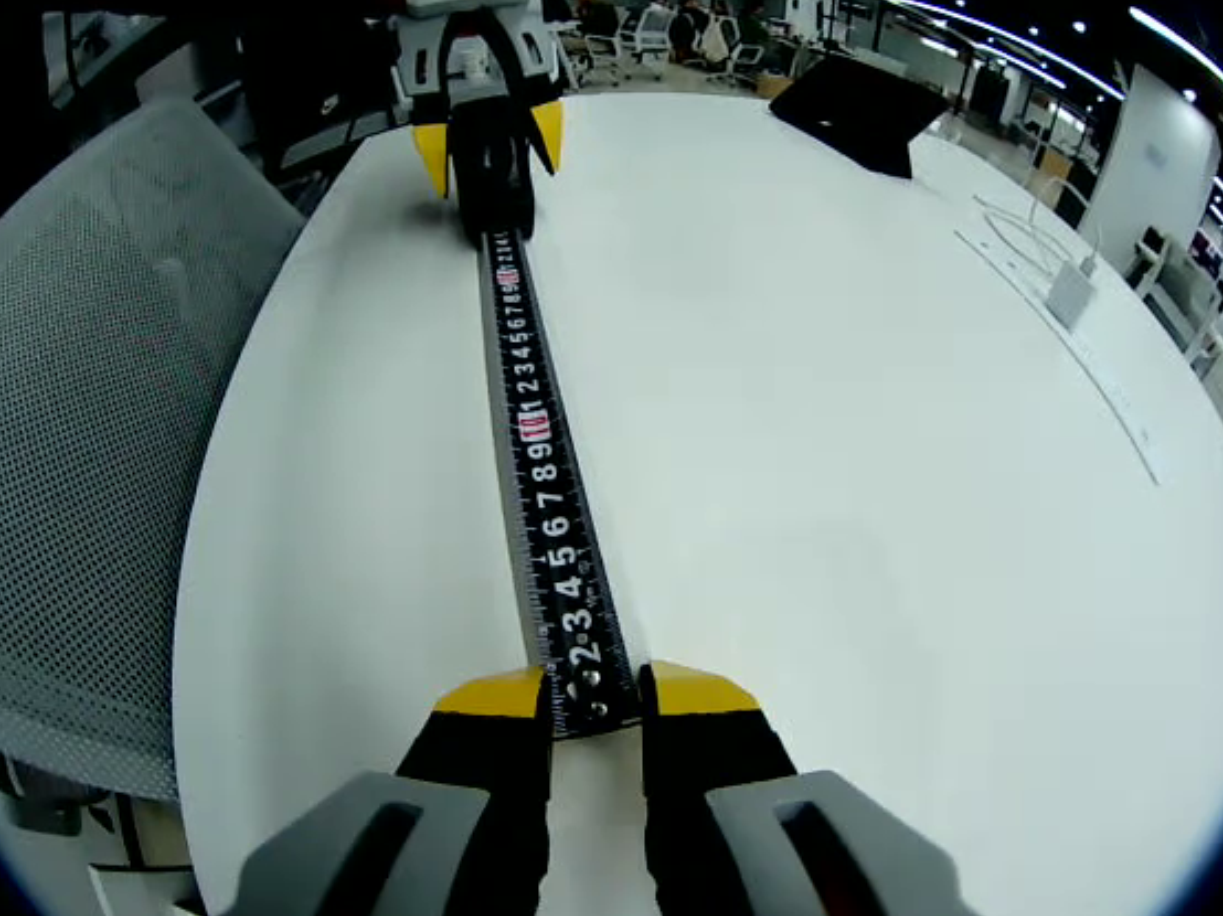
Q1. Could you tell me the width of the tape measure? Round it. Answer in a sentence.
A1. Measured across, the tape measure comes to 0.03 metres.

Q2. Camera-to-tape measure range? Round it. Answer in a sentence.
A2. The tape measure has a depth from the camera of 0.13 metres.

